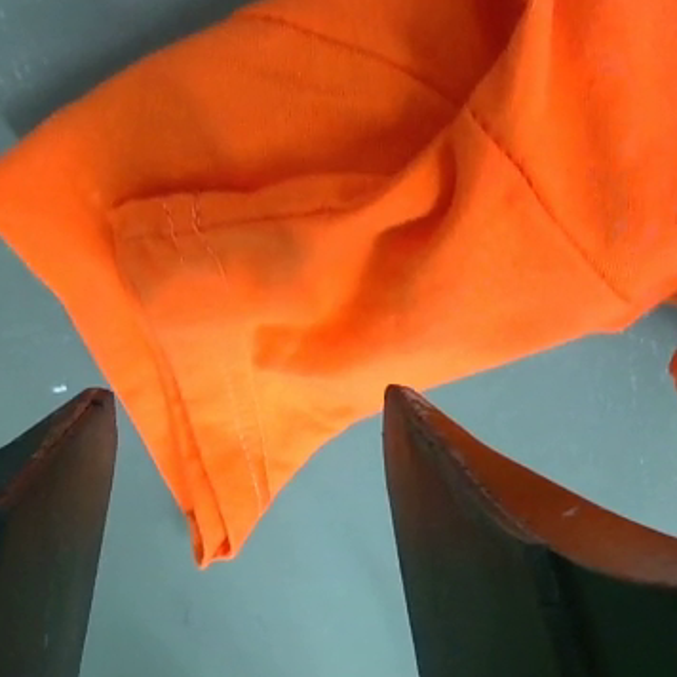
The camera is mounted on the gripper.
Report the distance the orange t-shirt near [542, 113] lies ahead of the fingertips along the gripper's heading. Roughly is fine.
=> 0.02m
Are you pointing at the orange t-shirt near [542, 113] closely enough that the miss is under 0.038m?
=> No
